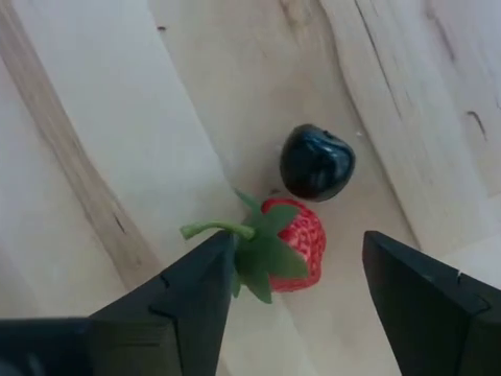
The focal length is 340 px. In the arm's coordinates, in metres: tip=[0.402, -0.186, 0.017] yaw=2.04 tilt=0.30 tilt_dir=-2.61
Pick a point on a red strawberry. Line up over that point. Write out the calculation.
Red strawberry: at (292, 242)
Going straight down, the gripper lands at: (307, 245)
Error right in the image: about -0.004 m
Error up in the image: about 0.001 m
Image right, in the arm's axes = (cos(yaw), sin(yaw)) = (cos(2.04), sin(2.04)) = (-0.452, 0.892)
Image up, in the arm's axes = (-sin(yaw), cos(yaw)) = (-0.892, -0.452)
Move = error right * image right + error up * image up = -0.004 * (-0.452, 0.892) + 0.001 * (-0.892, -0.452) = (0.001, -0.004) m
Target = tip + move = (0.402, -0.186) + (0.001, -0.004) = (0.403, -0.190) m
Length of the move = sqrt(0.001^2 + (-0.004)^2) = 0.004 m
Lined up to begin with (within 0.02 m)? 0.004 < 0.02, so yes
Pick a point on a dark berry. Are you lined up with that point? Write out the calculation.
Dark berry: at (317, 162)
Going straight down, the gripper lands at: (307, 245)
Error right in the image: about 0.003 m
Error up in the image: about 0.026 m
Image right, in the arm's axes = (cos(yaw), sin(yaw)) = (cos(2.04), sin(2.04)) = (-0.452, 0.892)
Image up, in the arm's axes = (-sin(yaw), cos(yaw)) = (-0.892, -0.452)
Move = error right * image right + error up * image up = 0.003 * (-0.452, 0.892) + 0.026 * (-0.892, -0.452) = (-0.025, -0.009) m
Target = tip + move = (0.402, -0.186) + (-0.025, -0.009) = (0.377, -0.195) m
Length of the move = sqrt((-0.025)^2 + (-0.009)^2) = 0.027 m
Lined up (within 0.02 m)? 0.027 >= 0.02, so no
